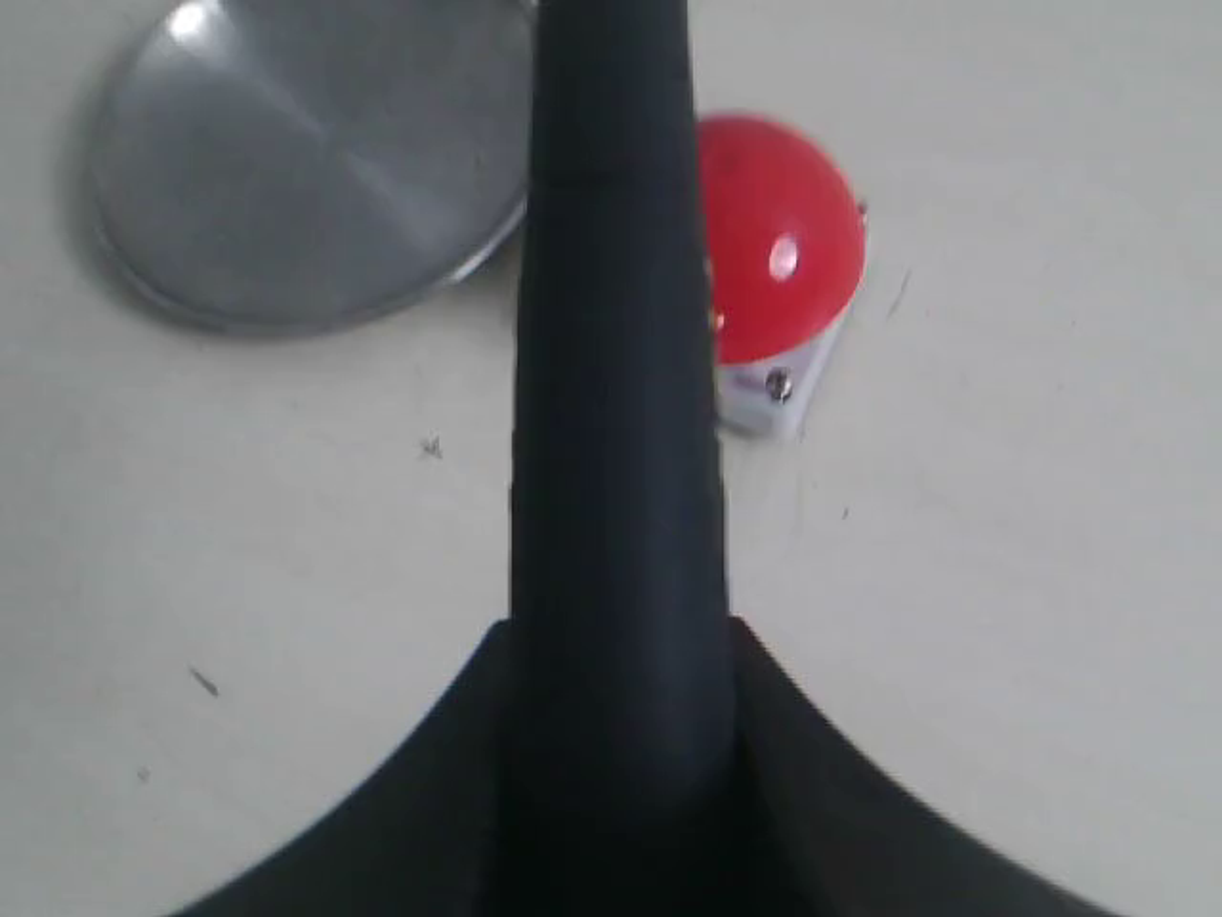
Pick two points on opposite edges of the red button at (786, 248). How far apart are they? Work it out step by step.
Actual size ≈ 9.9 cm
Edge pixels: (777, 122), (800, 427)
Apparent size = √((800 − 777)² + (427 − 122)²) = 306 px
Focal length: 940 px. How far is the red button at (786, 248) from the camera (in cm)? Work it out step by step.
Distance = focal length × actual size / apparent size = 940 × 9.9 / 306 = 30.4 cm
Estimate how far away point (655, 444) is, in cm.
8.6
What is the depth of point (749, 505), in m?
0.321
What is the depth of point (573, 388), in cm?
8.8
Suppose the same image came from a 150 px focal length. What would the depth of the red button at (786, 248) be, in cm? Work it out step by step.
Distance = focal length × actual size / apparent size = 150 × 9.9 / 306 = 4.9 cm
